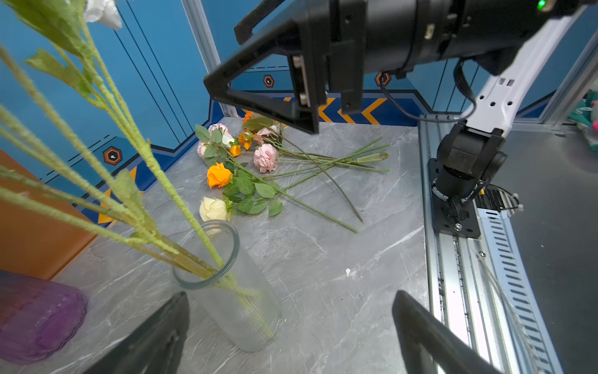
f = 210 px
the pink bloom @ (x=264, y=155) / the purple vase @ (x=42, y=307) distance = 46.9 centimetres
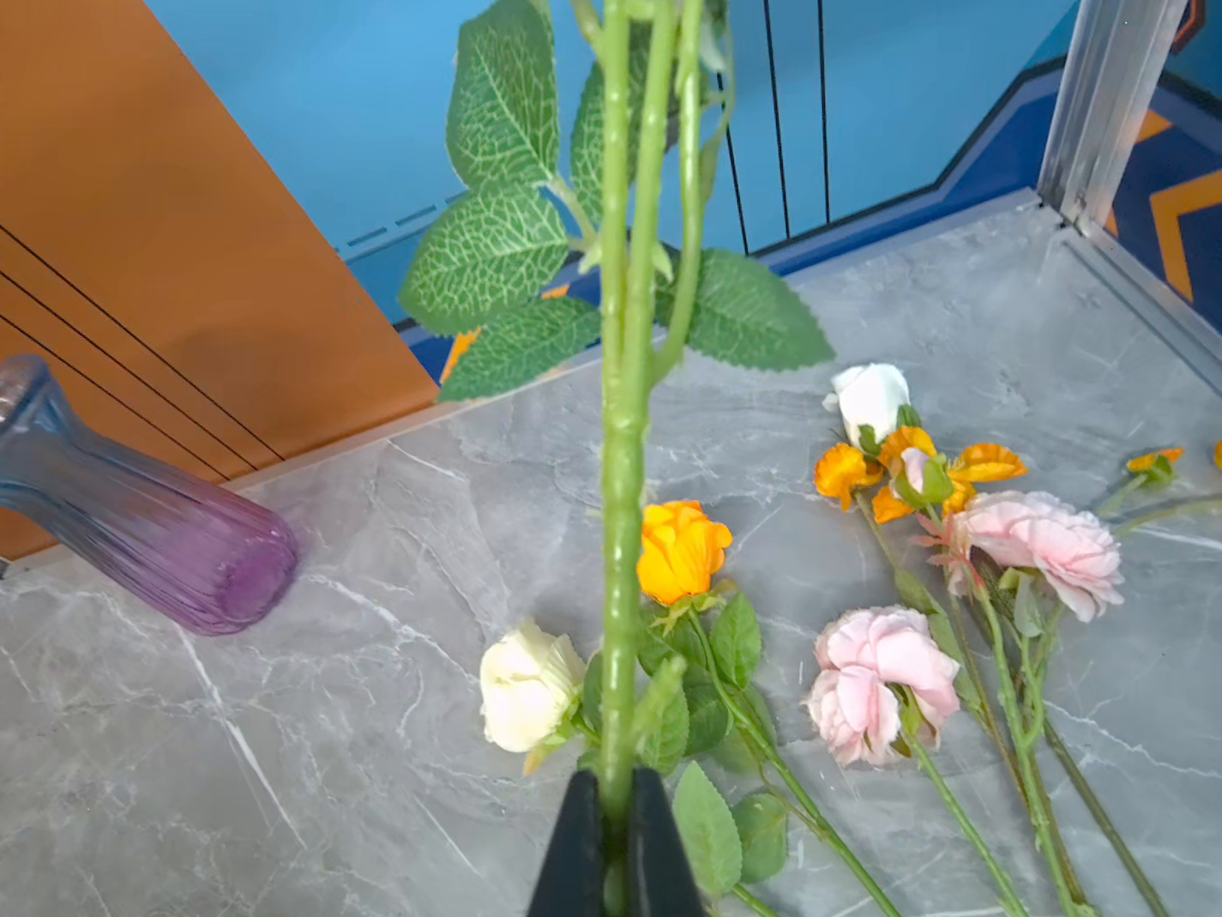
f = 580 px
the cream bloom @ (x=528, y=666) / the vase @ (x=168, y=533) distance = 29.8 centimetres
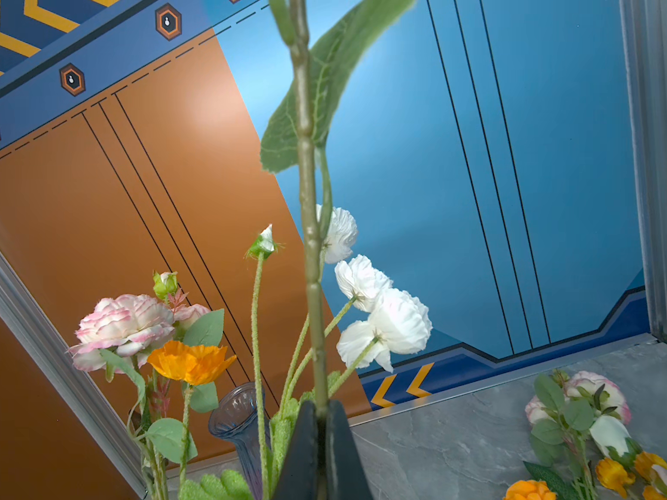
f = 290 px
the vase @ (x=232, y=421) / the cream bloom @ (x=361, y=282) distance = 38.0 centimetres
